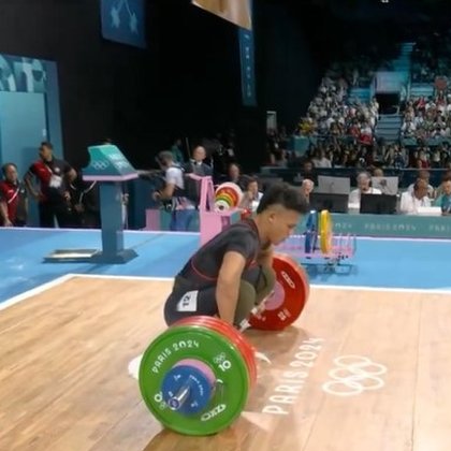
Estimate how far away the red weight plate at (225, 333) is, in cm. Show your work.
Endpoints: (176, 322), (255, 380)
Actual size ≈ 35.6 cm
Size in pixels = √((255 - 176)² + (380 - 322)²) = 98 px
Focal length ≈ 730 px
Depth = focal length × actual size / size in pixels = 730 × 35.6 / 98 = 265.2 cm
